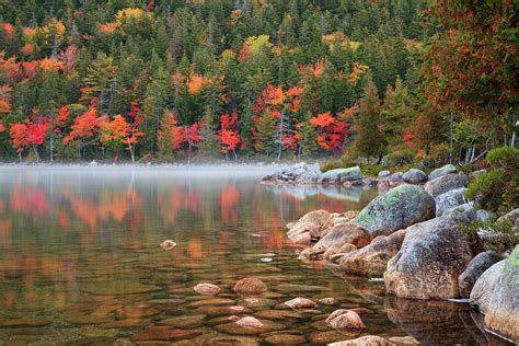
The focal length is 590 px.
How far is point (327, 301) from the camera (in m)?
9.023
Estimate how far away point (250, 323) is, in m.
7.711
